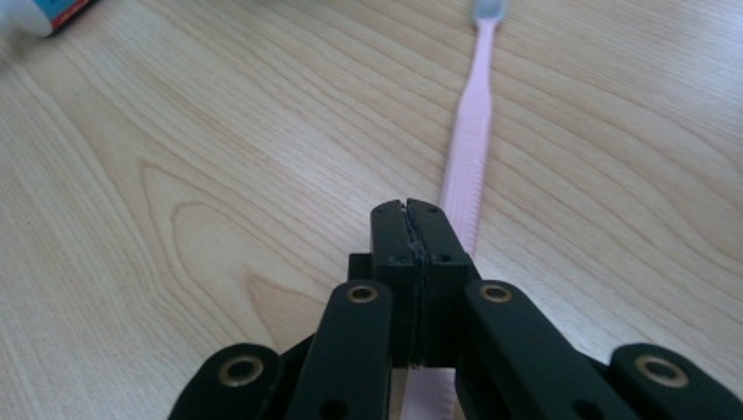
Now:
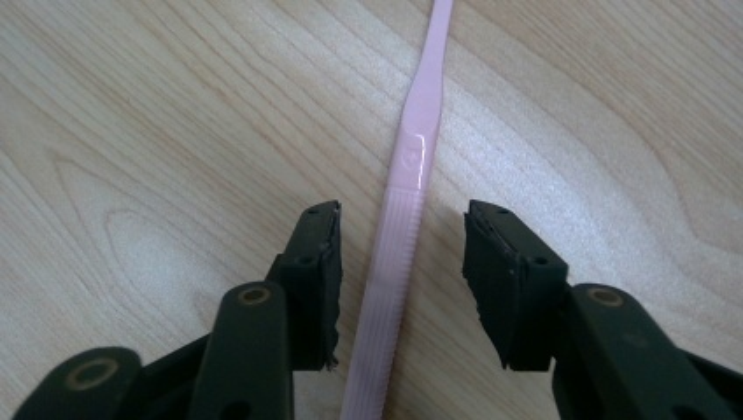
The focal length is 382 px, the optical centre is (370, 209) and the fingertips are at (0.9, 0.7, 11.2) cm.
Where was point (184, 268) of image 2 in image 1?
[243, 252]
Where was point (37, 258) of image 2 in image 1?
[98, 248]
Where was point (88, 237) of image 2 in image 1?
[153, 227]
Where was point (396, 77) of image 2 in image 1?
[449, 95]
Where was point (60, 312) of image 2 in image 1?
[102, 301]
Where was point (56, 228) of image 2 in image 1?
[125, 220]
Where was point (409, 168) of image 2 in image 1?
[468, 146]
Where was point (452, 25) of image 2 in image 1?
[492, 61]
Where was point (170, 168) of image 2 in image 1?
[246, 168]
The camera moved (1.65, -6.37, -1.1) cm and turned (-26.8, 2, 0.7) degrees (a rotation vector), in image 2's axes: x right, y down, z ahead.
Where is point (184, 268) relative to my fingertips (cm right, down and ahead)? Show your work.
Same point in image 1: (243, 252)
Lens distortion: small
Corrected for the turn = (243, 252) rotated by (26.8, -2, -0.7) degrees = (219, 68)
Disparity in y = 68 - 268 = -200 px
Pixels from centre = 68 - 209 = -141 px
Depth = (focal length * move down - pixels from centre * move ahead) / disparity = (382 * (-6.37) - (-141) * (-1.1)) / (-200) = (-2433.34 - 155.1) / (-200) = -2588.44 / (-200) = 12.9 cm
Right of the camera = (x - centre x) * depth / focal length = (184 - 370) * 12.9 / 382 = -6.3 cm
Down from the camera = (y - centre y) * depth / focal length = (268 - 209) * 12.9 / 382 = 2.0 cm
From the fingertips = (right, down, depth) - fingertips = (-6.3, 2.0, 12.9) - (0.9, 0.7, 11.2) = (-7.2, 1.3, 1.7) cm
Between the fingers? no
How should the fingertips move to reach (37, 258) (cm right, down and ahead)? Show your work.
Same point in image 1: (98, 248)
Lens distortion: small
Corrected for the turn = (98, 248) rotated by (26.8, -2, -0.7) degrees = (58, 65)
Disparity in y = 65 - 258 = -193 px
Pixels from centre = 65 - 209 = -144 px
Depth = (focal length * move down - pixels from centre * move ahead) / disparity = (382 * (-6.37) - (-144) * (-1.1)) / (-193) = (-2433.34 - 158.4) / (-193) = -2591.74 / (-193) = 13.4 cm
Right of the camera = (x - centre x) * depth / focal length = (37 - 370) * 13.4 / 382 = -11.7 cm
Down from the camera = (y - centre y) * depth / focal length = (258 - 209) * 13.4 / 382 = 1.7 cm
From the fingertips = (right, down, depth) - fingertips = (-11.7, 1.7, 13.4) - (0.9, 0.7, 11.2) = (-12.6, 1.0, 2.2) cm
Between the fingers? no
